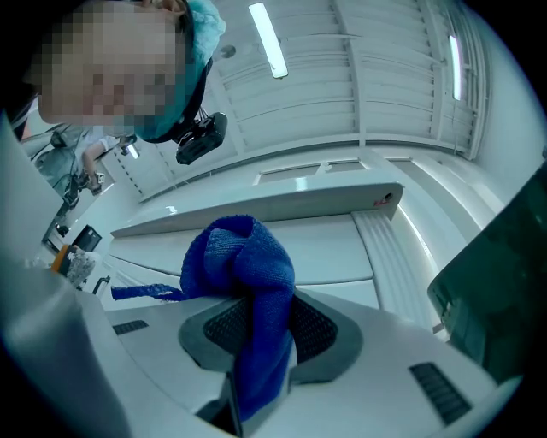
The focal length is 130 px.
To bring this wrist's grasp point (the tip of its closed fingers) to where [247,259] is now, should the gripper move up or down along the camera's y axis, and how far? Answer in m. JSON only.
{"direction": "up", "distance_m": 0.031}

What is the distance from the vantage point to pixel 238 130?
178.8 cm

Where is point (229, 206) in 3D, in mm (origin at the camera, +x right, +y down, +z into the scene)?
(-67, -26, 188)

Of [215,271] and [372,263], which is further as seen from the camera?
[372,263]

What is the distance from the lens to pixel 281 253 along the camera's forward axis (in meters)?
0.088

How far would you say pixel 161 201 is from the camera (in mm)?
2142

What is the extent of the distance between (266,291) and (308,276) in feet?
0.202

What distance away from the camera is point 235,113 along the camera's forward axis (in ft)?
5.156

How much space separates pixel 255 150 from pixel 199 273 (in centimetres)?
231.5

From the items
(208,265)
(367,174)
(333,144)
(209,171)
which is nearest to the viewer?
(208,265)

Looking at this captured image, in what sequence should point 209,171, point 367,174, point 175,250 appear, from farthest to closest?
point 209,171 > point 175,250 > point 367,174

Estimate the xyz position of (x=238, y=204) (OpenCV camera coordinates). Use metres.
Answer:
(-0.051, -0.028, 0.183)

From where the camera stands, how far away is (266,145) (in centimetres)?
195.1

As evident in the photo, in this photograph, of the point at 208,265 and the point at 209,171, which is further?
the point at 209,171

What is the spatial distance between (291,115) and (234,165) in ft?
4.212

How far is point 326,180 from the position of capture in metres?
0.163

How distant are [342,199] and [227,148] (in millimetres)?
2431

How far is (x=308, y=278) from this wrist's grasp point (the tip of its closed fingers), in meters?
0.047

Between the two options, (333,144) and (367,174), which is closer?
(367,174)

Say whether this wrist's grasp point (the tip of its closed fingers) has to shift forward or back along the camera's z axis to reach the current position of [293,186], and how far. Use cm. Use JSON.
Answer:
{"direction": "forward", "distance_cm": 6.2}

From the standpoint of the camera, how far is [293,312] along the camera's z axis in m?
0.082

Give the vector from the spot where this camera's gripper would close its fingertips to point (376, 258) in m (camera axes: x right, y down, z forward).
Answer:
(0.118, -0.015, 0.009)

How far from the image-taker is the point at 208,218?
20.9 centimetres

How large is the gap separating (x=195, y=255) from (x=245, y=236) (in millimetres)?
40

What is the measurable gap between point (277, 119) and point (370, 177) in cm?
213.6

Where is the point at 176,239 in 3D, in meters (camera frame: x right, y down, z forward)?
(-0.201, 0.032, 0.229)

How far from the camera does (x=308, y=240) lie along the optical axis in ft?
0.515
